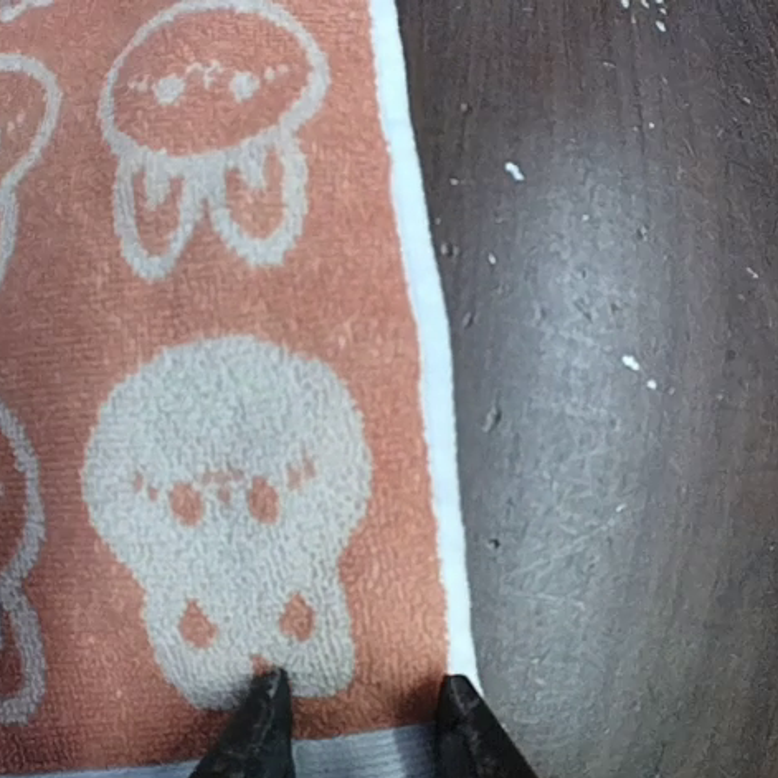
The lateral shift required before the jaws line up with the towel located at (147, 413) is 36 mm left.
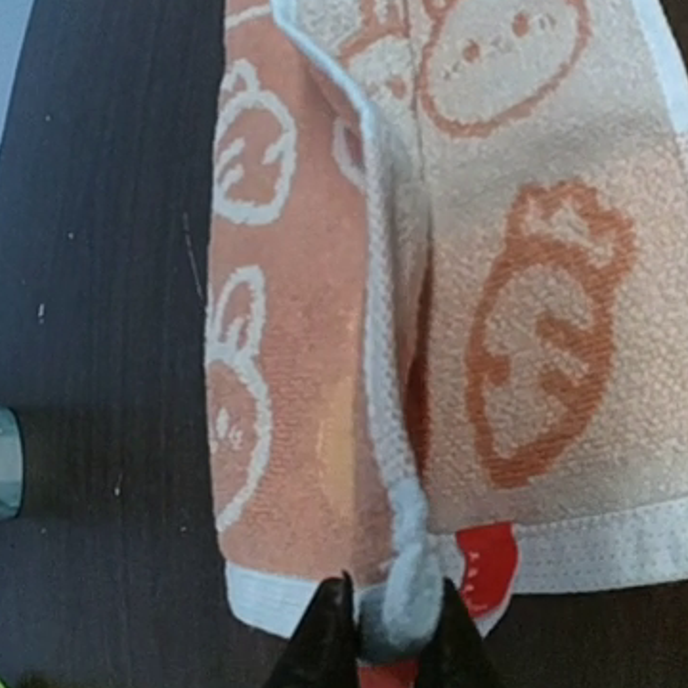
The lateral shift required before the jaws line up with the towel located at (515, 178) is 28 mm right.
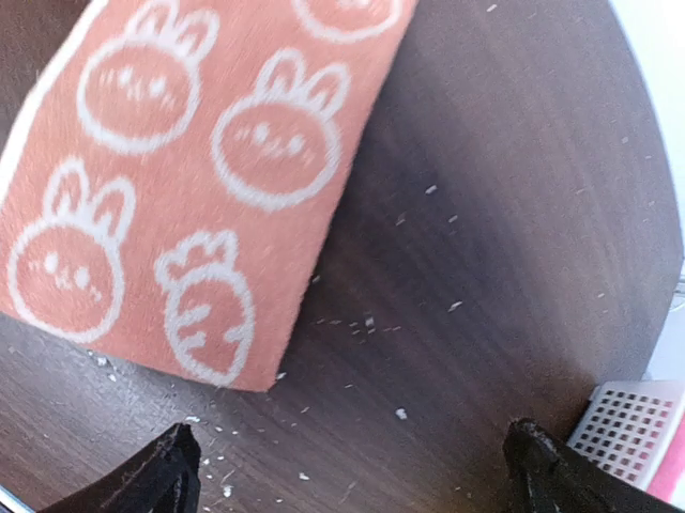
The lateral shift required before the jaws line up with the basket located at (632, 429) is 248 mm right.
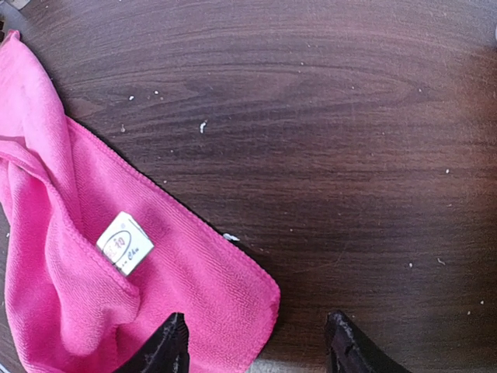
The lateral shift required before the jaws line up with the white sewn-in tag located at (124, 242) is 68 mm left.
